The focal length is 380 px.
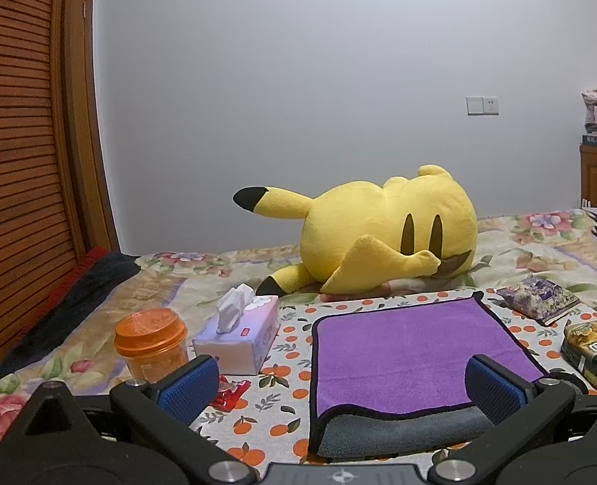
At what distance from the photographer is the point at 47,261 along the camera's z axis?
78.3 centimetres

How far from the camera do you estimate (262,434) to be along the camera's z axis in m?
0.382

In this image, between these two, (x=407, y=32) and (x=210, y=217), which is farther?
(x=210, y=217)

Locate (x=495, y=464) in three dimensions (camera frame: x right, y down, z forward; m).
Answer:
(0.035, 0.041, 0.055)

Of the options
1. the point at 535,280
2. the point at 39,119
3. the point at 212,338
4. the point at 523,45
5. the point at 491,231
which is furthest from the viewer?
the point at 523,45

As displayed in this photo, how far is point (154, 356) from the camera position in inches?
14.02

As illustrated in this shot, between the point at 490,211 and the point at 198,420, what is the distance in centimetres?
180.1

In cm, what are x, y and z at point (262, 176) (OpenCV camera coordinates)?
(-17.6, -32.1, 185.4)

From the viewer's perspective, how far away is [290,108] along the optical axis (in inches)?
69.28

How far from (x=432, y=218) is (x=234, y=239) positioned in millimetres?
1344

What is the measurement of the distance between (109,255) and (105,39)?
58.90 inches

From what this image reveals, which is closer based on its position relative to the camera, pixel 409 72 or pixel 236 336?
pixel 236 336

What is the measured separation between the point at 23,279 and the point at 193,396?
2.631 ft

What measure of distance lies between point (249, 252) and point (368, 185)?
47.4cm

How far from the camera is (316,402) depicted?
421 millimetres

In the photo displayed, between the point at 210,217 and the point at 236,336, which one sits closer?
the point at 236,336

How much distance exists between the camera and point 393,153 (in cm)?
176.9

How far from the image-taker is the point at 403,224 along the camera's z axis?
30.09 inches

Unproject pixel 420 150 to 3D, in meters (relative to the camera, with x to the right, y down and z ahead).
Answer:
(0.576, -0.450, 1.753)

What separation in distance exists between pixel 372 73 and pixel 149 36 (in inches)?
46.42

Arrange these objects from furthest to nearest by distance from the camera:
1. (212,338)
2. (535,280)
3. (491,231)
(491,231) → (535,280) → (212,338)

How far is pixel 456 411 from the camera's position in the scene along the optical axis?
0.351 m

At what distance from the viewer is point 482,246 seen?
93.6 cm
